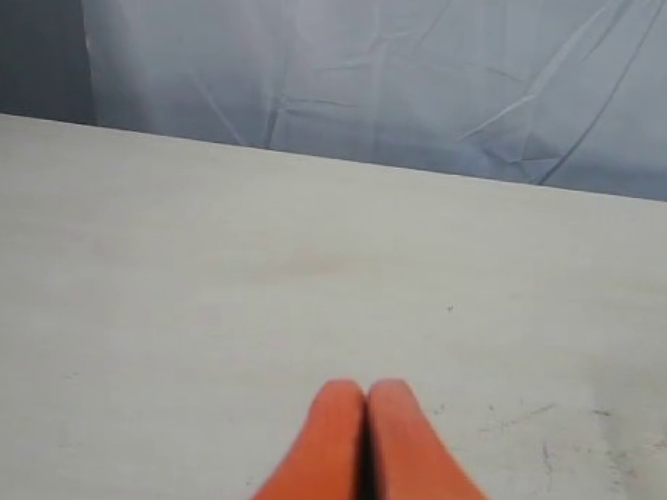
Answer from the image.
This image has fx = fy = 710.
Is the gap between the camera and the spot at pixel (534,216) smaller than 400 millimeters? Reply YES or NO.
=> NO
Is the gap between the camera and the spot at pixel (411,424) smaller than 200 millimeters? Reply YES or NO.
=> YES
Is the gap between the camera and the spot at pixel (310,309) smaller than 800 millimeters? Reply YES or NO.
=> YES
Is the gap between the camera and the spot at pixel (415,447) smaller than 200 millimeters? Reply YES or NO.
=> YES
